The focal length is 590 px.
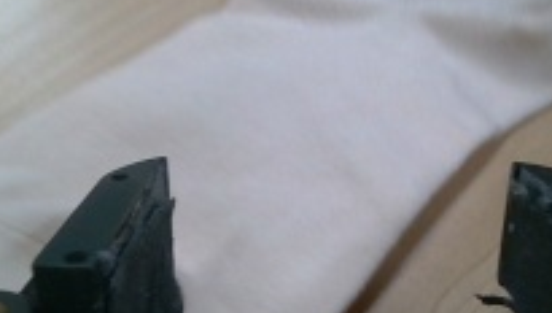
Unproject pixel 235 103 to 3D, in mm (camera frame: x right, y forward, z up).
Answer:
(-10, 151, 13)

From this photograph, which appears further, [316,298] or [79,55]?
[79,55]

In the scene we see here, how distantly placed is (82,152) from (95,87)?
22mm

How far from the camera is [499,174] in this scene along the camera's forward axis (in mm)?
145

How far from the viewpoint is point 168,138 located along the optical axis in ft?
0.471

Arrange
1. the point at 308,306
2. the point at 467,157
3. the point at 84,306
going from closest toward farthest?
1. the point at 84,306
2. the point at 308,306
3. the point at 467,157

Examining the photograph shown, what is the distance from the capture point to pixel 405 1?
0.564ft

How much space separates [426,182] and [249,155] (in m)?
0.042

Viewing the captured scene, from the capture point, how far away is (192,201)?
0.134 m

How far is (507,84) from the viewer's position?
158 millimetres

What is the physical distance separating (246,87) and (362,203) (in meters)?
0.047

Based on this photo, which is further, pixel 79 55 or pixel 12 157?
pixel 79 55

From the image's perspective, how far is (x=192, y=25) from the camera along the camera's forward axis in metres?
0.167

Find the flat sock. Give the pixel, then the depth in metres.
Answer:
(276, 141), 0.145 metres

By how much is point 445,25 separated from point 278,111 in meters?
0.054

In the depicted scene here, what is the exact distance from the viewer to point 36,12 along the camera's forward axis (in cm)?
16.5

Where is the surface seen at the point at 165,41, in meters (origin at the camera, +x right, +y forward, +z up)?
(-0.030, 0.162, 0.031)

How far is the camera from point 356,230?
0.126 m
